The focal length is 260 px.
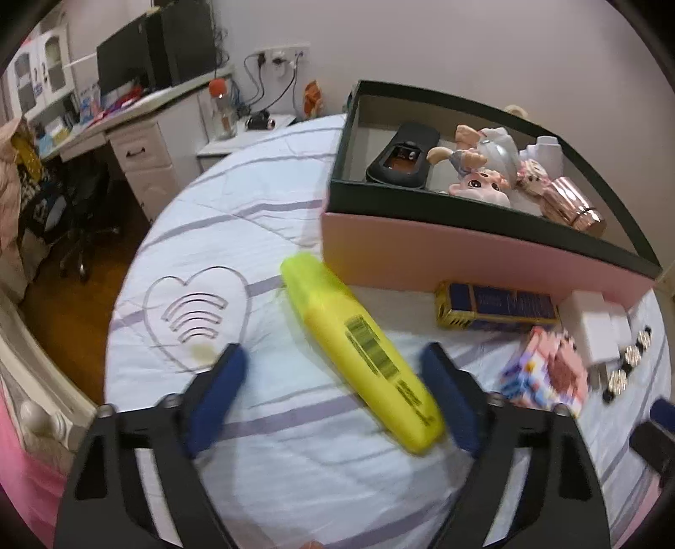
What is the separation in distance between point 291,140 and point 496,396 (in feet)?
0.873

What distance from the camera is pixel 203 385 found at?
7.7cm

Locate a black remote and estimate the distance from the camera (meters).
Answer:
(402, 156), 0.201 meters

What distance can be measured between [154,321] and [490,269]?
0.578 feet

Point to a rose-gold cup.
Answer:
[573, 205]

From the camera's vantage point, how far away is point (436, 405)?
0.088 metres

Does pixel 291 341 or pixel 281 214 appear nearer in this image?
pixel 291 341

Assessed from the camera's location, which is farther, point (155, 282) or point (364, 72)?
point (364, 72)

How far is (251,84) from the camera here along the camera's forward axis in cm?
91.0

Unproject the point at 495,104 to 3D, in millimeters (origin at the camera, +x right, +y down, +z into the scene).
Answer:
(715, -756, 772)

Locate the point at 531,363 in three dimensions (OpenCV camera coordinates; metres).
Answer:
(0.089, 0.038, 0.086)

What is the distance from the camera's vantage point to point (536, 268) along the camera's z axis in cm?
10.4

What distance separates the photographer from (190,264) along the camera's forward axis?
139mm

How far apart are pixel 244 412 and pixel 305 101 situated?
1.102 m

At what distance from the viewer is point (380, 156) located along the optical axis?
0.192m

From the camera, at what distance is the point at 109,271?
105.1 cm

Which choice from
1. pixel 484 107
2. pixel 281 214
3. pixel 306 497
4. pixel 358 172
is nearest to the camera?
pixel 306 497

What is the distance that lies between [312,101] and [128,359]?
3.541 feet

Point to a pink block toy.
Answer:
(548,372)

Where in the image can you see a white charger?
(591, 330)

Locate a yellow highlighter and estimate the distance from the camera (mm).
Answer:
[359,350], 98 mm

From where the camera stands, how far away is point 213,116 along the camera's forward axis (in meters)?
0.808
